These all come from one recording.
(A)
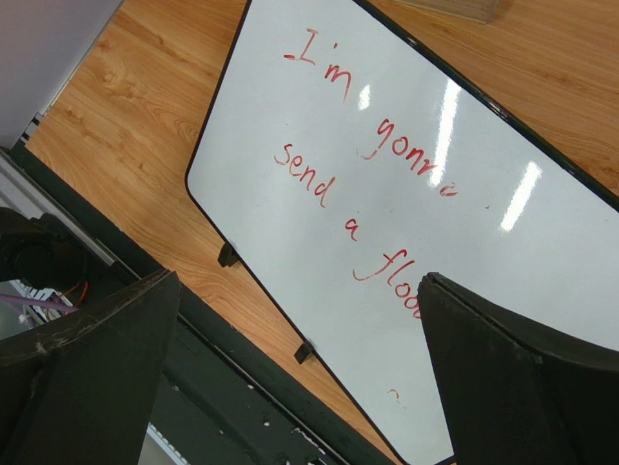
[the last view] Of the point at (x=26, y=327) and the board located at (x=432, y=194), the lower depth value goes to the board located at (x=432, y=194).
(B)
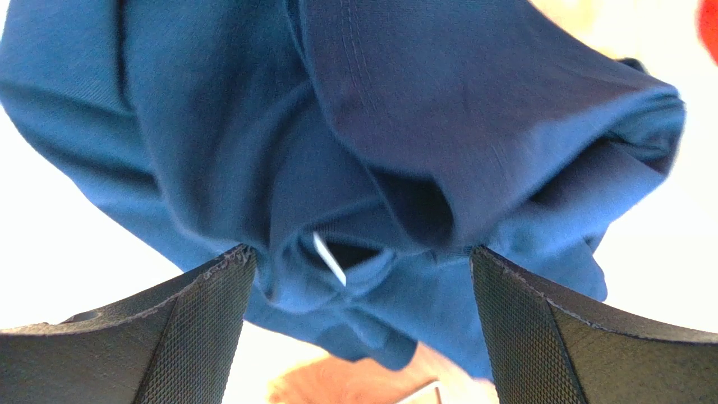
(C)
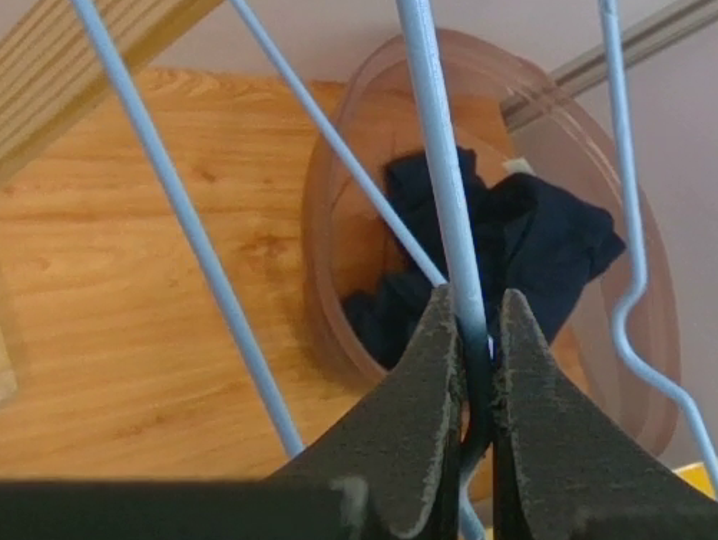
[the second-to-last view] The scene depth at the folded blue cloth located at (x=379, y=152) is 132 millimeters.
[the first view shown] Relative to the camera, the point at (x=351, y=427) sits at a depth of 457 millimeters.
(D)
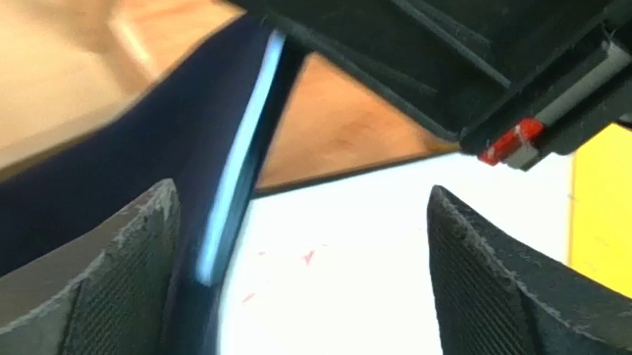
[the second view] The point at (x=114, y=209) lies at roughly 161 millimeters from the camera.
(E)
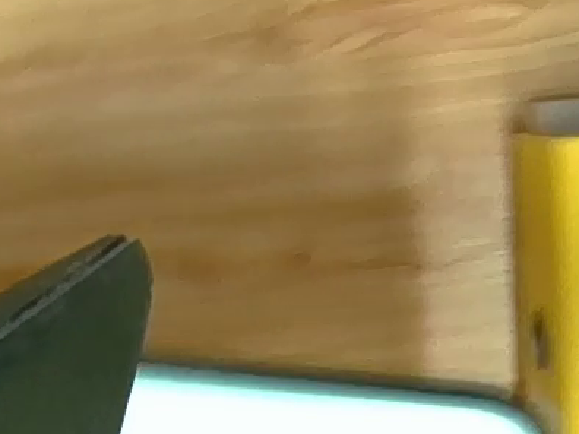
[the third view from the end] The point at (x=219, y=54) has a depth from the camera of 734 millimeters.
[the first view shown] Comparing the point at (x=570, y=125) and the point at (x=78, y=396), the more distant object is the point at (x=570, y=125).
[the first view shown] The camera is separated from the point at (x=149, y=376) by 121 millimeters.
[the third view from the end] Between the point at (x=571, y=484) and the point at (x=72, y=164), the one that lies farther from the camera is the point at (x=72, y=164).
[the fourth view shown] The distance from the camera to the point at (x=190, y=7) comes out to 724 millimeters.
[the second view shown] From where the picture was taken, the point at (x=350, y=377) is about 299 millimeters away.
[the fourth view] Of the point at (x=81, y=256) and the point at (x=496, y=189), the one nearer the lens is the point at (x=81, y=256).
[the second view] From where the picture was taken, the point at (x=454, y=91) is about 151 millimeters away.
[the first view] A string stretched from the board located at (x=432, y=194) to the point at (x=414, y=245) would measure 45 millimeters.
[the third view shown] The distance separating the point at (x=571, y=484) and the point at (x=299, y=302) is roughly 672 millimeters.
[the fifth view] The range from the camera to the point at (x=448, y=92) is 429 millimeters.
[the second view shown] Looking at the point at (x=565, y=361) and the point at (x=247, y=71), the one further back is the point at (x=247, y=71).
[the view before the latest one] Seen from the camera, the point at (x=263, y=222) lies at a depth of 438 millimeters.
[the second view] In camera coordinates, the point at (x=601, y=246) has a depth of 331 millimeters.
